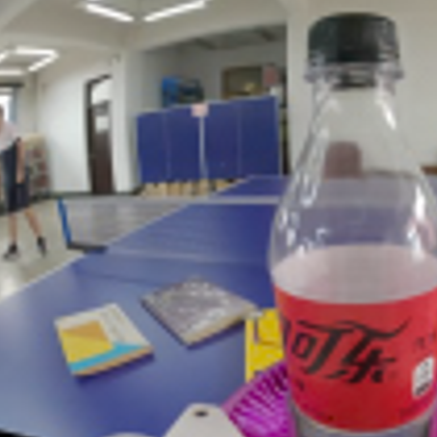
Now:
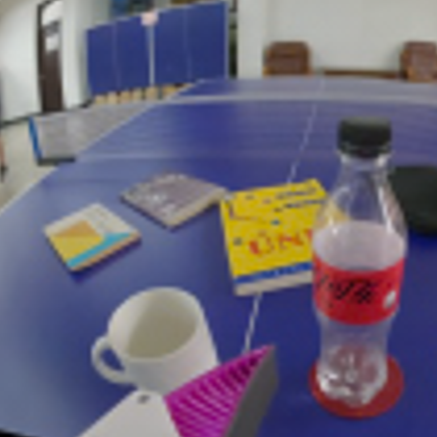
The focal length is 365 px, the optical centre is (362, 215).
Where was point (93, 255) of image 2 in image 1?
[98, 363]
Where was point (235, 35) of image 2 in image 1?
[286, 131]
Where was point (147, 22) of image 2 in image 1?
[198, 114]
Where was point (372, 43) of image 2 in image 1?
[423, 138]
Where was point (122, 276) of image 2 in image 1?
[126, 394]
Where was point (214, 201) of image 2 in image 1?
[240, 319]
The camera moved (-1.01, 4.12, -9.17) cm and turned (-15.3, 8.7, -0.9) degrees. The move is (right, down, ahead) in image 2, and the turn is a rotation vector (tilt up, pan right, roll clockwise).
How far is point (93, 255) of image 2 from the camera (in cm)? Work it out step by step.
Match in image 1: (98, 363)
Lens distortion: too large to triangulate
Depth by eye ≈ 43.8 cm
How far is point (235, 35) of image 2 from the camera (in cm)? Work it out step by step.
Match in image 1: (286, 131)
Lens distortion: too large to triangulate
Depth by eye ≈ 545.5 cm
